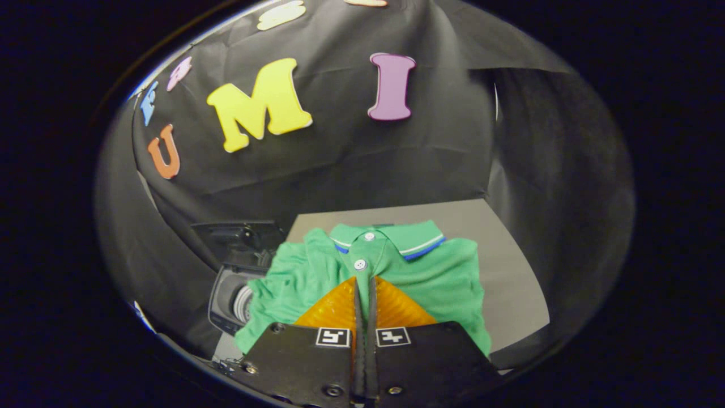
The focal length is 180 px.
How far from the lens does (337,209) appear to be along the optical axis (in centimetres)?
72.4

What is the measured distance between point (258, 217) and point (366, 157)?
559mm

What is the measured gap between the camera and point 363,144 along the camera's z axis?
1.874ft

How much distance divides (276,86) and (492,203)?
0.89 m

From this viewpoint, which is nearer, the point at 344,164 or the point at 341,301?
the point at 341,301

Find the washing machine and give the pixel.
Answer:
[232,300]

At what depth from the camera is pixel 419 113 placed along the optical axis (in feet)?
1.62

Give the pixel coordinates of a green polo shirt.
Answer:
[430, 277]

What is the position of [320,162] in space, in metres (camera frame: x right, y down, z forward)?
(-0.164, -0.171, 0.604)

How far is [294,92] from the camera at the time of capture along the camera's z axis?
0.42 m

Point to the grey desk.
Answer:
(510, 283)

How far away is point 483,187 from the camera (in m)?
0.59

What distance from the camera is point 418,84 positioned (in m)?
0.43

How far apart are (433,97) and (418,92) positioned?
0.05 meters

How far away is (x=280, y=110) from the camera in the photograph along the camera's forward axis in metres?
0.46

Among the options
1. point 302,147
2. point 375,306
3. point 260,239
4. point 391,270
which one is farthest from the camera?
point 302,147

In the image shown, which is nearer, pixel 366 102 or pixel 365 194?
pixel 366 102

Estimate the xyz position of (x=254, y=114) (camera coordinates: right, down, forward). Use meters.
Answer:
(-0.382, -0.354, 0.445)

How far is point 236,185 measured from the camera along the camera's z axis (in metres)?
0.61

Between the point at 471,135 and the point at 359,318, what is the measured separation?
64.2 cm
